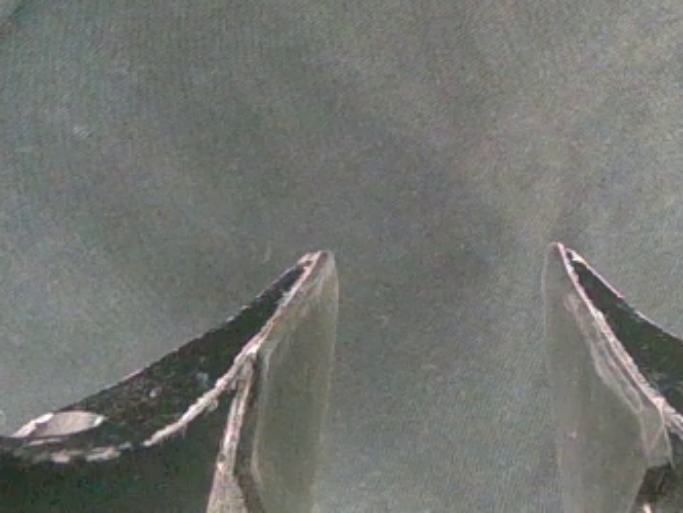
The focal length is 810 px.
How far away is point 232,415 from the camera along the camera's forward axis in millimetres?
83

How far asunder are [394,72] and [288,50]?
0.069ft

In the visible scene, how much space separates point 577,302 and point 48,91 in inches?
4.32

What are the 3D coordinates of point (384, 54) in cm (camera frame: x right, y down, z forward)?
(0.8, -3.9, 15.4)

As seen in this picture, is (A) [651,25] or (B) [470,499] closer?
(A) [651,25]

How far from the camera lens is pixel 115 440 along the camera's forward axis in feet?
0.241

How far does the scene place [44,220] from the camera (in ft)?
0.568

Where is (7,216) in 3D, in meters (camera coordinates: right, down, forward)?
(-0.068, -0.009, 0.173)

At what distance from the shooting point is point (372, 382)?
18.4 centimetres

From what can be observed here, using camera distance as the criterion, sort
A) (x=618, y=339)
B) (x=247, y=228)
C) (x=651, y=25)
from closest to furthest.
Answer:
1. (x=618, y=339)
2. (x=651, y=25)
3. (x=247, y=228)

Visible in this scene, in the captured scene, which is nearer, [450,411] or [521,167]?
[521,167]

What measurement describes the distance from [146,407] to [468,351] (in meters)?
0.106

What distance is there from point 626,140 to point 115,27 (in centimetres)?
10.3

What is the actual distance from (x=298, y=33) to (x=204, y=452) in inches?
3.93

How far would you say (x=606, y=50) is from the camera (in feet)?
0.494

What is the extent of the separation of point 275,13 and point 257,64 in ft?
0.035

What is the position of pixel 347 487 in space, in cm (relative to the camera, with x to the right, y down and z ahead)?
(0.2, 5.4, 19.6)

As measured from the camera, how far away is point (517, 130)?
158 millimetres

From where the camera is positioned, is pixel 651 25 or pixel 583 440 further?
pixel 651 25

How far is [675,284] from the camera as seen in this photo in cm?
17.0

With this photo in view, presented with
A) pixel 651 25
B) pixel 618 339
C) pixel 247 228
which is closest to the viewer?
pixel 618 339

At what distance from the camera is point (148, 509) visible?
0.062m

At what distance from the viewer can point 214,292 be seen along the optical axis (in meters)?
0.177
